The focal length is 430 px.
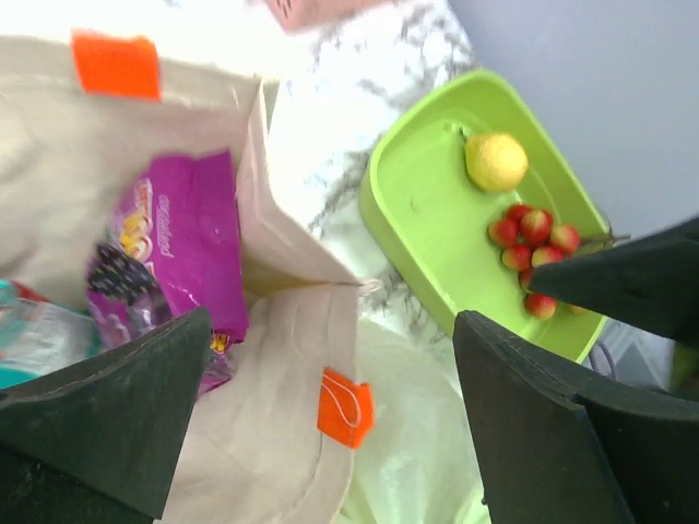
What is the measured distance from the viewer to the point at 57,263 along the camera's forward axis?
1.006 feet

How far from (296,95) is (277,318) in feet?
0.990

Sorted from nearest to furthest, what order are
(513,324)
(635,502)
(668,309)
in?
(635,502)
(668,309)
(513,324)

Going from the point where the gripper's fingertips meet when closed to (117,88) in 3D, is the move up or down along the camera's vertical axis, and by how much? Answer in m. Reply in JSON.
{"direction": "up", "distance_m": 0.111}

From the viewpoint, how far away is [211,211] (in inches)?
11.05

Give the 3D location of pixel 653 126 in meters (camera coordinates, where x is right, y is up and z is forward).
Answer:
(0.387, 0.182, 0.544)

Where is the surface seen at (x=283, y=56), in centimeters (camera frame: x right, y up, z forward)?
(-8.0, 24.6, 49.6)

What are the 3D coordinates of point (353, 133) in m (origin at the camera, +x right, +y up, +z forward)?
(0.001, 0.162, 0.520)

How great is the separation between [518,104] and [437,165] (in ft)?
0.413

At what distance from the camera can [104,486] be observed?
88 mm

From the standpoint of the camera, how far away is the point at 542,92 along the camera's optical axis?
0.624m

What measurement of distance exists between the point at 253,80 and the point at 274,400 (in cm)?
20.2

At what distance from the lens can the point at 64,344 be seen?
12.17 inches

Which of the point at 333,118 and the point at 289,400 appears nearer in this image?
the point at 289,400

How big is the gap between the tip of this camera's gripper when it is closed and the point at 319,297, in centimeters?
11.7

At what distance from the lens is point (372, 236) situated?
1.640 feet

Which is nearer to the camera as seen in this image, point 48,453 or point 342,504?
point 48,453

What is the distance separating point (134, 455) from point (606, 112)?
0.669 metres

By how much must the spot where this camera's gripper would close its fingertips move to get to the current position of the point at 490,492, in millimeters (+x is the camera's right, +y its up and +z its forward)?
(47, -47, -26)

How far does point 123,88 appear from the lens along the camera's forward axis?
21.9 centimetres

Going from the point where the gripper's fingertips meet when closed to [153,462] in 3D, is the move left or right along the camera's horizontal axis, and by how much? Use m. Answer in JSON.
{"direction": "left", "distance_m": 0.044}

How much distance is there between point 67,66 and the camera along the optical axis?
0.206m

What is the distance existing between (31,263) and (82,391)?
278mm

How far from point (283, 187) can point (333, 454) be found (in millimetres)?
303

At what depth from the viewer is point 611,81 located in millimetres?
553

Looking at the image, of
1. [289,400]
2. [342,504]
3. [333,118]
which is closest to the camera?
[342,504]

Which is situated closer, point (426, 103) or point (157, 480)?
point (157, 480)
